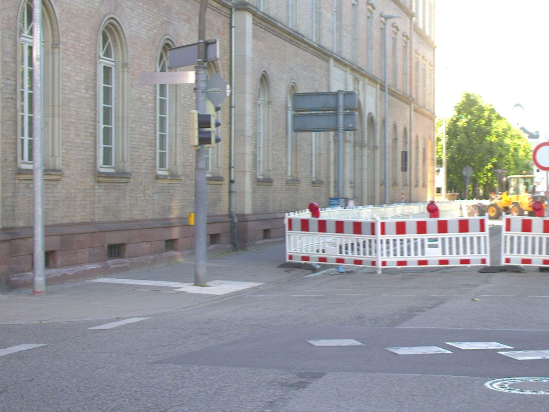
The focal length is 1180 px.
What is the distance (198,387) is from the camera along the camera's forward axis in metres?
8.84

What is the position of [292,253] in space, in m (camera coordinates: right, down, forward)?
(0.43, 1.10, 27.63)

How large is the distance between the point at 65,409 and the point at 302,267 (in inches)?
610

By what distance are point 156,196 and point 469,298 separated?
8.17 metres

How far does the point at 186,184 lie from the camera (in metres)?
24.8

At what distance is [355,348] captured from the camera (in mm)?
11277

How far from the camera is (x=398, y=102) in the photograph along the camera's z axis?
158 ft

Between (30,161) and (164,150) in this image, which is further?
(164,150)

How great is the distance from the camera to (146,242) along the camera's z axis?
22.3 meters

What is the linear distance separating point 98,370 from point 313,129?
75.1 feet

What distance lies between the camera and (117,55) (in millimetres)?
21983

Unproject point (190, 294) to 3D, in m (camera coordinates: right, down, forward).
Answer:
(-1.27, 1.32, 17.77)

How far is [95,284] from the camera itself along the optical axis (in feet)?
61.7

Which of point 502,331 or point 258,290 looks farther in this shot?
point 258,290

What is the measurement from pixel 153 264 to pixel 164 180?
1.84 meters

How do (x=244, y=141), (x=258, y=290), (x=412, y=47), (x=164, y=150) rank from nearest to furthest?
1. (x=258, y=290)
2. (x=164, y=150)
3. (x=244, y=141)
4. (x=412, y=47)

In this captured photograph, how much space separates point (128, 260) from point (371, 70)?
23597 millimetres

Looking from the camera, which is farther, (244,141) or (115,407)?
(244,141)

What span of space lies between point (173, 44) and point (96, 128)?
429 centimetres

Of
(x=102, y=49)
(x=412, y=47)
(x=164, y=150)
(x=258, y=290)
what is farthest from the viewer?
(x=412, y=47)

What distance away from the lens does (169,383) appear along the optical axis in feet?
29.8

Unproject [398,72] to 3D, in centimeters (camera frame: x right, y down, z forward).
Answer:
(533, -569, 5058)

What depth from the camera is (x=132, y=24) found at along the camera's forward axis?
21.7 meters
